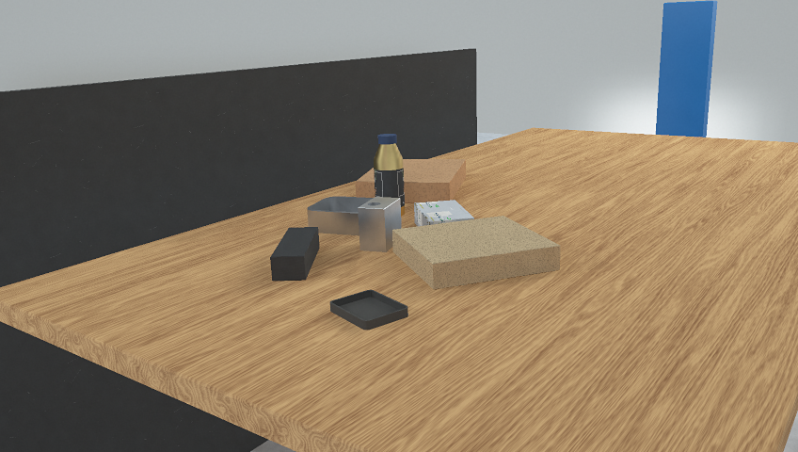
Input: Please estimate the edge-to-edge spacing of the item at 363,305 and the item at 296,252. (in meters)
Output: 0.102
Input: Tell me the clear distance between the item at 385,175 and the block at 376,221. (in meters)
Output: 0.111
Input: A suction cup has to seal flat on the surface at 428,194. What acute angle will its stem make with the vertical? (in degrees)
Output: 90
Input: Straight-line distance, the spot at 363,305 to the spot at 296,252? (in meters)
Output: 0.142
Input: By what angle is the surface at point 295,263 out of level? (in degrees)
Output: 90
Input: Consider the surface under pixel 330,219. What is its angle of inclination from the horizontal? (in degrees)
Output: 90
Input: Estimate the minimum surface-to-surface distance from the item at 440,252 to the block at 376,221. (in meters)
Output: 0.009
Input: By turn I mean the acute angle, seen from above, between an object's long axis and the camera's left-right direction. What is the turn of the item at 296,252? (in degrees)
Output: 89
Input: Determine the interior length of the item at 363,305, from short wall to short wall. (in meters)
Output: 0.070
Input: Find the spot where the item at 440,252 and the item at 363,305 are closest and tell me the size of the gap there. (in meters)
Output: 0.068
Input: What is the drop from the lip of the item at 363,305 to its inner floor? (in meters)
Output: 0.008
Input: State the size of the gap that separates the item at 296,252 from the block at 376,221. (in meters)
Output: 0.059
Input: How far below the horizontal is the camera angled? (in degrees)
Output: 16
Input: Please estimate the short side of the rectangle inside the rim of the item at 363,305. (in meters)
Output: 0.054
